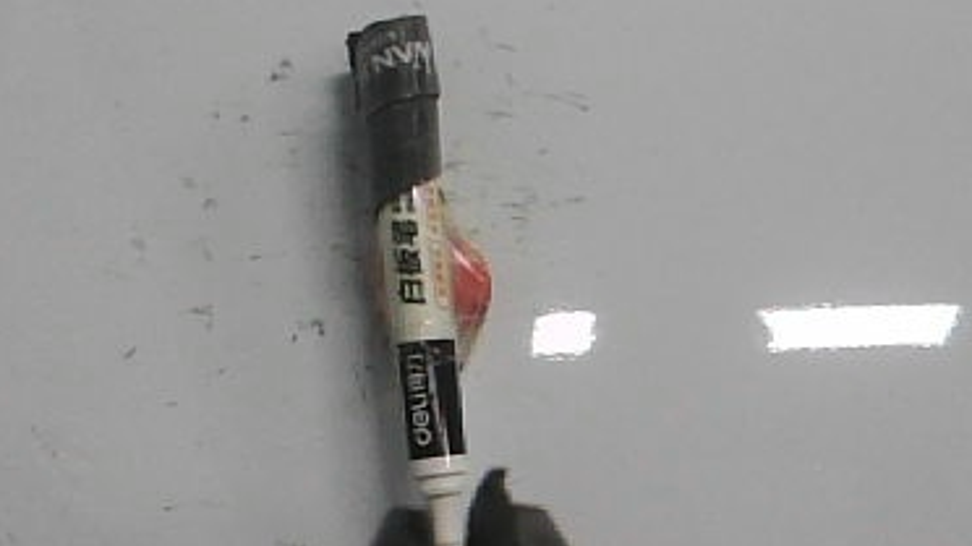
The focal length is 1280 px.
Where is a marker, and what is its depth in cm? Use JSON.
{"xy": [393, 58], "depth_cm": 30.7}
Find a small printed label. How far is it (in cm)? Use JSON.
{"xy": [427, 359], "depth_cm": 30.3}
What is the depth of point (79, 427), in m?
0.323
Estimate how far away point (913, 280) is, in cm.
32.9
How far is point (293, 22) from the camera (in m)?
0.336
